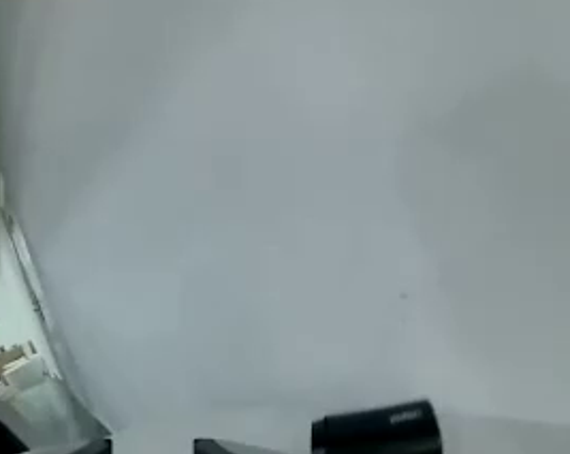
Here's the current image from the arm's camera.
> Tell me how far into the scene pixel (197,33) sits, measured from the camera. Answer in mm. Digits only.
440
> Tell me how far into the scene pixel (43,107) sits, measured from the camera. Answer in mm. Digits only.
891
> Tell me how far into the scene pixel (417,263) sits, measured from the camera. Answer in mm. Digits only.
362
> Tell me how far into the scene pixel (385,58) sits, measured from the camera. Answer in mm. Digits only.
325
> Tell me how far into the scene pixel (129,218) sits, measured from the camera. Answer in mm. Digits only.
718
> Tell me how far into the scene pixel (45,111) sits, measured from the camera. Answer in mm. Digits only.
889
